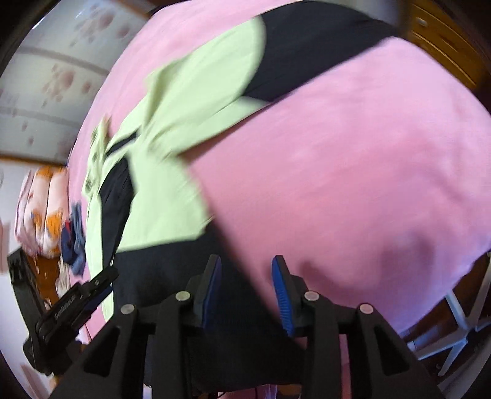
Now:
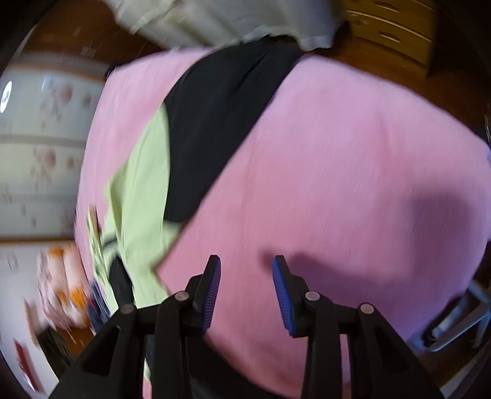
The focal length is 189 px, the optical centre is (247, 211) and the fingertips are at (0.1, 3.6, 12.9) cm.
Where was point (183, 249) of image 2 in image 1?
[252, 131]
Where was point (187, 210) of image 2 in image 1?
[278, 89]
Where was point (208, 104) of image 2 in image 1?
[322, 25]
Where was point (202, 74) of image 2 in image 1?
[316, 6]
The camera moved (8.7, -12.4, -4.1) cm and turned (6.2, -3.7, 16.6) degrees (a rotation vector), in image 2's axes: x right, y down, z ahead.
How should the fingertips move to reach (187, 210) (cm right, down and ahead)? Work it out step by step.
In image 1: (278, 89)
Lens distortion: too large to triangulate
Estimated depth ≈ 23.5 cm
Right of the camera ≈ -7.7 cm
Down from the camera ≈ -0.2 cm
Offset = (right, down, depth) − fingertips = (-7.7, -0.2, 23.5) − (0.1, 3.6, 12.9) = (-7.8, -3.8, 10.6) cm
Would the fingertips close on that exact spot? no
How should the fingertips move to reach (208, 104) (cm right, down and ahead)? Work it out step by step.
In image 1: (322, 25)
Lens distortion: too large to triangulate
Estimated depth ≈ 20.9 cm
Right of the camera ≈ -4.9 cm
Down from the camera ≈ -13.6 cm
Offset = (right, down, depth) − fingertips = (-4.9, -13.6, 20.9) − (0.1, 3.6, 12.9) = (-5.0, -17.2, 8.0) cm
Would the fingertips close on that exact spot? no
